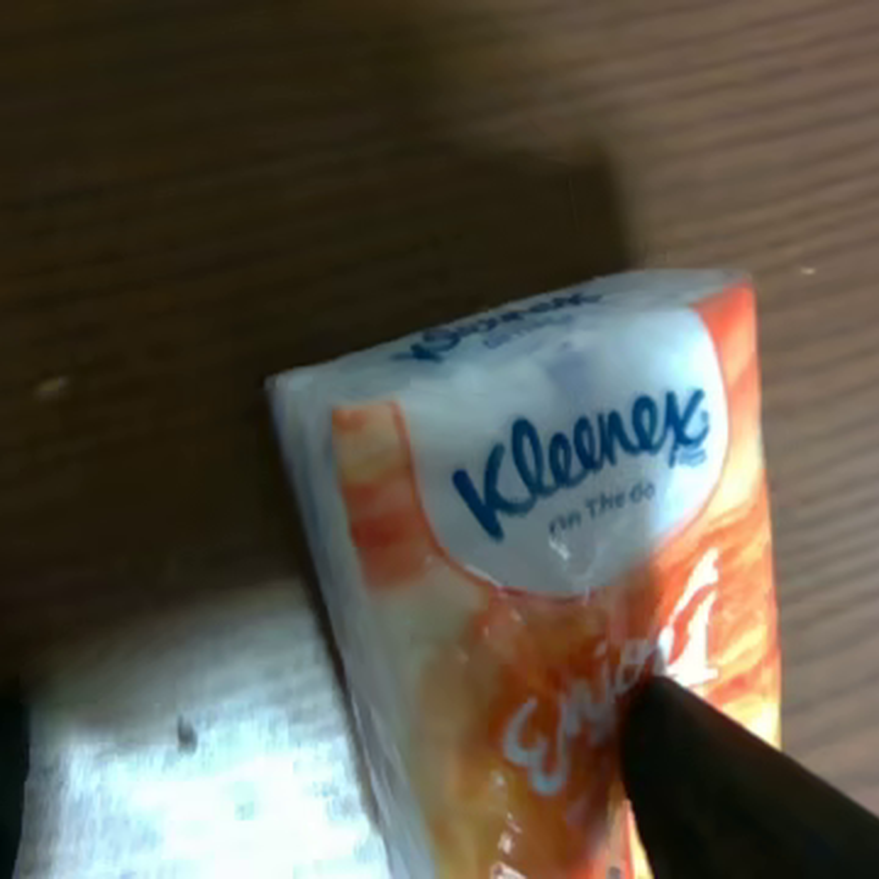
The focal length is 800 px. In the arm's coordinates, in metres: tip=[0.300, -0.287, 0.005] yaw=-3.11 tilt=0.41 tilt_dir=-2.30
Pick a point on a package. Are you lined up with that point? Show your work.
Package: at (523, 448)
Where the gripper would land: (330, 720)
Gap right in the picture ≈ 0.012 m
Gap up in the picture ≈ 0.036 m
Picture right, in the arm's axes = (cos(yaw), sin(yaw)) = (cos(-3.11), sin(-3.11)) = (-1.000, -0.032)
Picture up, in the arm's axes = (-sin(yaw), cos(yaw)) = (0.032, -1.000)
Move = gap right × picture right + gap up × picture up = 0.012 × (-1.000, -0.032) + 0.036 × (0.032, -1.000) = (-0.011, -0.036) m
Target = tip + move = (0.300, -0.287) + (-0.011, -0.036) = (0.289, -0.323) m
Distance to move = √((-0.011)² + (-0.036)²) = 0.038 m
Lined up (within 0.02 m)? 0.038 ≥ 0.02, so no
